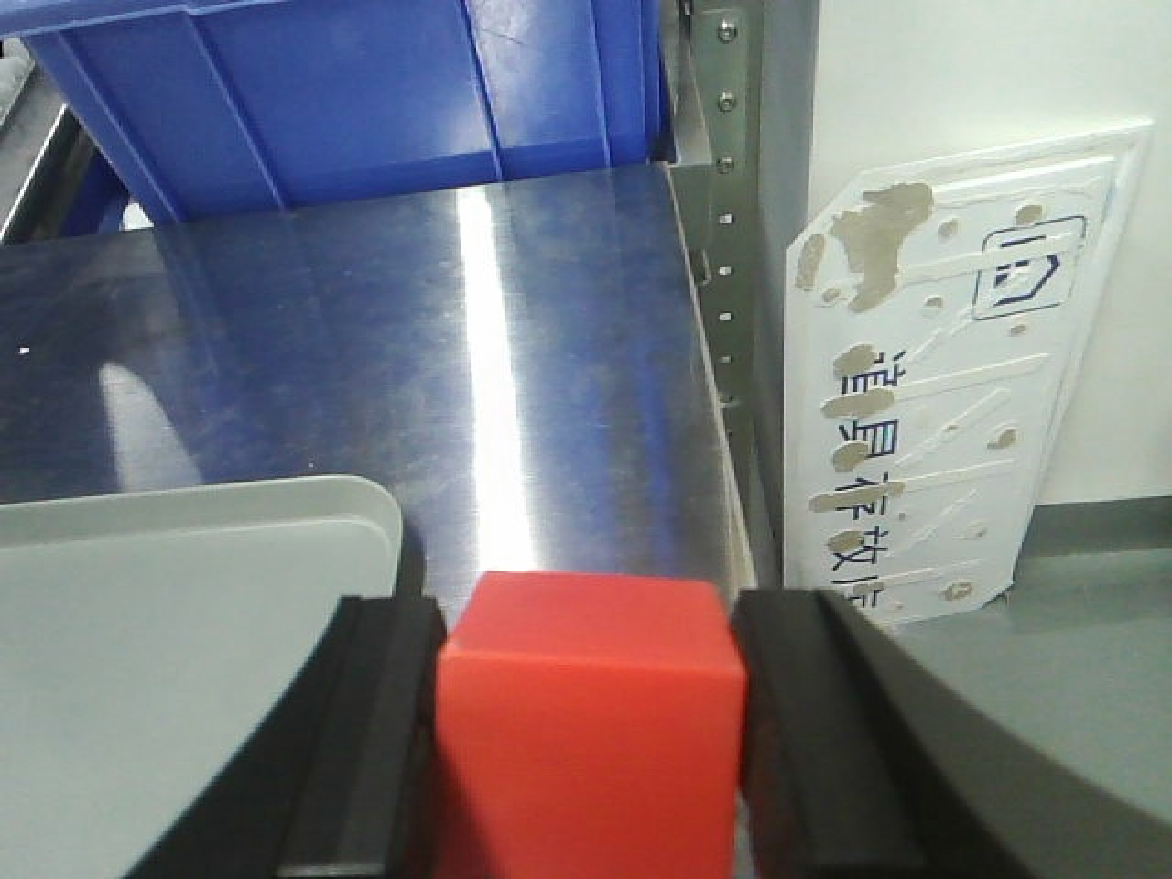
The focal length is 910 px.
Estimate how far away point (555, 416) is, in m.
0.395
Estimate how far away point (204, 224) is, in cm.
54.8
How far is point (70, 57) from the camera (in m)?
0.474
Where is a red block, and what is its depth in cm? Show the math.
Location: (592, 691)
Edge pixels: (438, 726), (740, 726)
Apparent size = 740 - 438 = 302 px
Physical size ≈ 3.2 cm
Distance = focal length × physical size / apparent size = 910 × 3.2 / 302 = 9.6 cm
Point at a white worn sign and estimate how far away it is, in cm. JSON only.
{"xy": [945, 282], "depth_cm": 83.8}
